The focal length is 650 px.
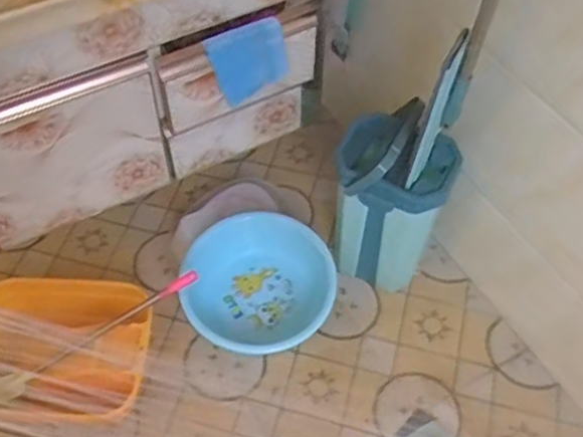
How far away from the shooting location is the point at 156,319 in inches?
59.13

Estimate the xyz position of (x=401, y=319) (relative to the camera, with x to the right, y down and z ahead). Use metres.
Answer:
(0.251, 0.232, 1.506)

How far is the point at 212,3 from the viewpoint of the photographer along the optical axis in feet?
3.456

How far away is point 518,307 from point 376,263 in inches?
12.81

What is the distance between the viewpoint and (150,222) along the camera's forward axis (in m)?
1.704

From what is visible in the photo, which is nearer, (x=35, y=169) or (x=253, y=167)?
(x=35, y=169)

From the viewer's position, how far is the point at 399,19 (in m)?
1.513

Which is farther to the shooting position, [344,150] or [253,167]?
[253,167]

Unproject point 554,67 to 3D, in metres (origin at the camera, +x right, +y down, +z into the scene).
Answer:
(0.417, -0.239, 1.058)

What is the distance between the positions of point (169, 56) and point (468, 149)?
61.3 centimetres

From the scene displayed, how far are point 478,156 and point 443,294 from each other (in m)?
0.392

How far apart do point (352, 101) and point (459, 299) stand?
0.564 metres

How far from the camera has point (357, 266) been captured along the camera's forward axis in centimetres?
152.0

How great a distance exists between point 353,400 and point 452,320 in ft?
0.980

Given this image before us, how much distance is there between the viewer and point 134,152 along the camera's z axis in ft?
3.921

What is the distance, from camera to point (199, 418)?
137.1cm

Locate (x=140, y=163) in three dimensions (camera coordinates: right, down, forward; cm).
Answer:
(-28.6, -10.5, 122.9)

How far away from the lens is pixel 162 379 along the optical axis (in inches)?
55.02

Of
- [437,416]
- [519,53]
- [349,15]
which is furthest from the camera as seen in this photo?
[349,15]

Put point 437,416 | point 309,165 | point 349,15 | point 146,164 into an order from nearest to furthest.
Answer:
point 146,164 → point 437,416 → point 349,15 → point 309,165

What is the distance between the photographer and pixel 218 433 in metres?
1.359

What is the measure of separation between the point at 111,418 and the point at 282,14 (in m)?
0.874

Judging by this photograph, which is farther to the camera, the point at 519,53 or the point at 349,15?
the point at 349,15
